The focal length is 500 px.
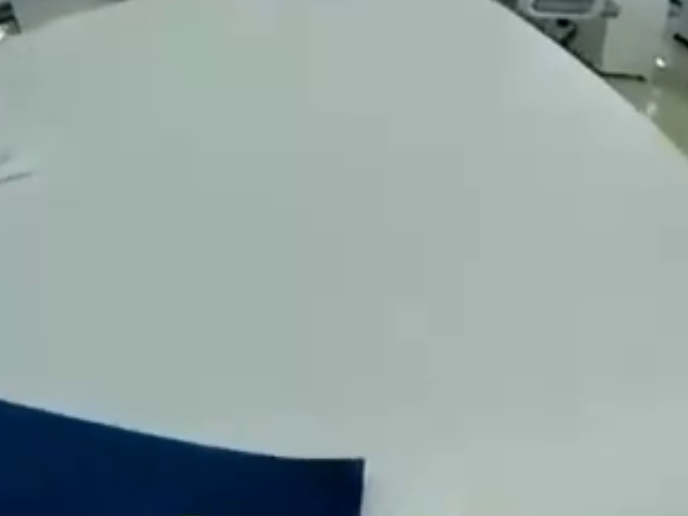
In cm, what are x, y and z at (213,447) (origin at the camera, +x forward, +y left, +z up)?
(14.8, 4.1, -6.0)

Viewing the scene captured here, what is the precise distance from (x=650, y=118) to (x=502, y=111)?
2.216 meters

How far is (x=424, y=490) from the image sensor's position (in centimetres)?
13.9

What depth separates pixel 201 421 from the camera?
160 millimetres

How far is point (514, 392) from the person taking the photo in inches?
6.40

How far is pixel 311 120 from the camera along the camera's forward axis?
315 millimetres

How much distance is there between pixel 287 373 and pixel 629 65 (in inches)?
110.70

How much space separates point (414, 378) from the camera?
0.557 ft

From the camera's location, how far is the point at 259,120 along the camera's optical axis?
32.3 centimetres

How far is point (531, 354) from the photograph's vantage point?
0.174 m

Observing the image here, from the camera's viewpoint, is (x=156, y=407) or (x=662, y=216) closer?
(x=156, y=407)

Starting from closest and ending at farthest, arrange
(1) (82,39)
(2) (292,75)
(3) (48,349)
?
(3) (48,349) < (2) (292,75) < (1) (82,39)

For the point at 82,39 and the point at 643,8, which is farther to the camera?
the point at 643,8

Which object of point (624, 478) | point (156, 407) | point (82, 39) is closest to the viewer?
point (624, 478)

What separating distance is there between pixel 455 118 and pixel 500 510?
0.798ft

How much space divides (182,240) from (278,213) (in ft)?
0.157

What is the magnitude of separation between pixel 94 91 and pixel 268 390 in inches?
14.69

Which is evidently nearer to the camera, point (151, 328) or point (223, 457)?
point (223, 457)

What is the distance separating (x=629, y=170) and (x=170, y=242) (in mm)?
258

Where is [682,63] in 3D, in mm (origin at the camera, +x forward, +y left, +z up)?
(2651, -2264, 1345)

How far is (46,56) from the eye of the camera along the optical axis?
55.2 cm

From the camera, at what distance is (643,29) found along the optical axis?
6.922 feet

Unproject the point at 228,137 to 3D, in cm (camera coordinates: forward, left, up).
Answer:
(30.8, 7.2, 7.7)
